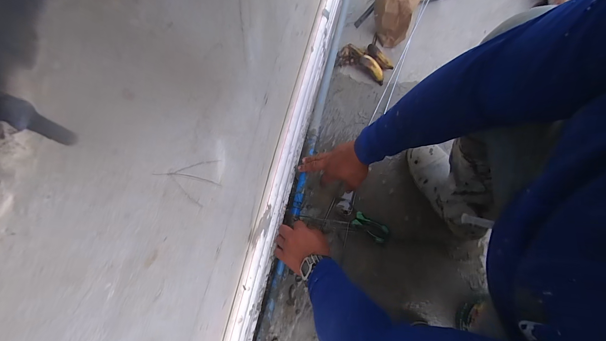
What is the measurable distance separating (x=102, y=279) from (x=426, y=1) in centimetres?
113.8

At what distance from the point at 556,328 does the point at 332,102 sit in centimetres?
74.2

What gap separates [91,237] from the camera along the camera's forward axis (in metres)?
0.10

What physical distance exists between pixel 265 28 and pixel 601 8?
0.29 meters

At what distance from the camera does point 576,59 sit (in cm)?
24.6

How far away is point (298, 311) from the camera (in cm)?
71.7

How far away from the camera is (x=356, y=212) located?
740 mm

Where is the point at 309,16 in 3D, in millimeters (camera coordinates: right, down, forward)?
(15, -300, 523)

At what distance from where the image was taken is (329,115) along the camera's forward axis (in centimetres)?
82.8

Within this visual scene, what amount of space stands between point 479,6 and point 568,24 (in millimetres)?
887

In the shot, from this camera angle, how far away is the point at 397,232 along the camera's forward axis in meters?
0.74

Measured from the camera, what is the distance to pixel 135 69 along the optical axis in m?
0.10

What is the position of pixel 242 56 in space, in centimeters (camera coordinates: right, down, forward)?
(-5.0, -9.4, 22.2)

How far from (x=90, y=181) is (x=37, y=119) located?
0.094 ft

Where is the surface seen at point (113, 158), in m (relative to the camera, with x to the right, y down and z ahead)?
(-0.072, -0.005, 0.104)

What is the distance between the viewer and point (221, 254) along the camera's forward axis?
1.089 ft

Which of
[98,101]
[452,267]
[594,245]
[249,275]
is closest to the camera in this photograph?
[98,101]

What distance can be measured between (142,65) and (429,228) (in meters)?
0.80

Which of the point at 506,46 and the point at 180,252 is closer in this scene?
the point at 180,252

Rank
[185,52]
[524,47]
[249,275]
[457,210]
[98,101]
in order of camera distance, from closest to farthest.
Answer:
[98,101], [185,52], [524,47], [249,275], [457,210]

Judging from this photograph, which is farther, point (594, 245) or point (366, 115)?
point (366, 115)

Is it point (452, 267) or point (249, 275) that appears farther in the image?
point (452, 267)

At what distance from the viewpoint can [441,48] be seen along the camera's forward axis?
857 mm
